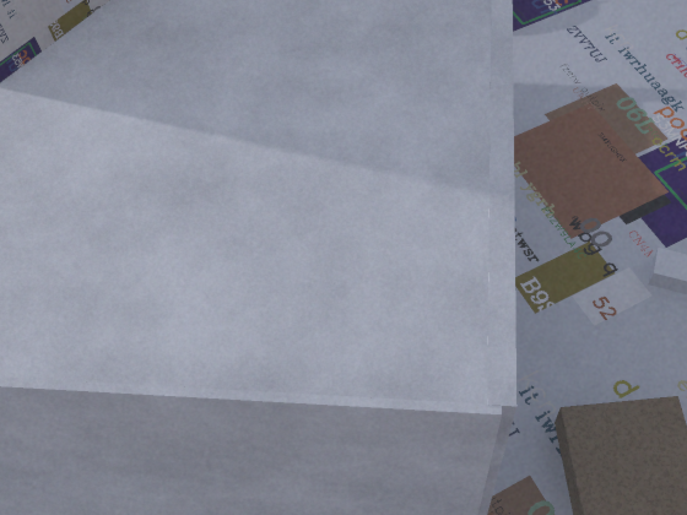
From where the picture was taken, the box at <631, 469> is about 24.4 inches away.
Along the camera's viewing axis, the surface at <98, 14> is 17.8 inches out.
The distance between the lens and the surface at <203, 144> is 15.7 inches.
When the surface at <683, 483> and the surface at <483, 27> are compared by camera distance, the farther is the surface at <683, 483>.
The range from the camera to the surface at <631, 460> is 24.5 inches.
